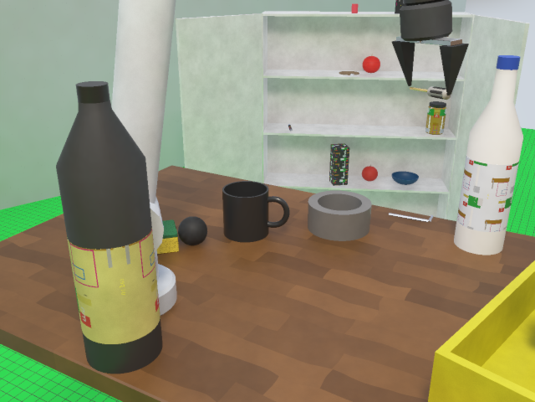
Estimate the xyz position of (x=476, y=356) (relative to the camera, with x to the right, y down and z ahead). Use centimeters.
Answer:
(22.4, 16.7, 57.6)

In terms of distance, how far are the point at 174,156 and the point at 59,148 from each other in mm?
769

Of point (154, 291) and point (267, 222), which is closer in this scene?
point (154, 291)

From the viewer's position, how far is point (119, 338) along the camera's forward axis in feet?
1.897

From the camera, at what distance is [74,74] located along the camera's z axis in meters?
3.049

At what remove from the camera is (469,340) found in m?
0.545

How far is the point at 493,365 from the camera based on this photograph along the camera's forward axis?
1.979 ft

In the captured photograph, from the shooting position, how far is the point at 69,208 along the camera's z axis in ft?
1.732

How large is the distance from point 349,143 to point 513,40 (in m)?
0.947

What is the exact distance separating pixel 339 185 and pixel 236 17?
0.917 metres

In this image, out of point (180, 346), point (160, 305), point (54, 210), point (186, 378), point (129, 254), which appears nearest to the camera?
point (129, 254)

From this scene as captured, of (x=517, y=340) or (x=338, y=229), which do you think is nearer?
(x=517, y=340)

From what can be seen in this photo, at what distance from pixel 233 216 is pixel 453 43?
424mm

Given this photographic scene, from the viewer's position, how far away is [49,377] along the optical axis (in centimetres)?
174.5

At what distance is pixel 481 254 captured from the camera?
2.793ft

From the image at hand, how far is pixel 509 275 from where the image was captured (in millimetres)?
793

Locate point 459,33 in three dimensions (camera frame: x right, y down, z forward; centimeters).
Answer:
(86.6, -75.7, 242.3)

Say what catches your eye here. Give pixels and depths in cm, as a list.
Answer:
- screwdriver [435,92]: 69.5 cm
- mug [249,211]: 87.1 cm
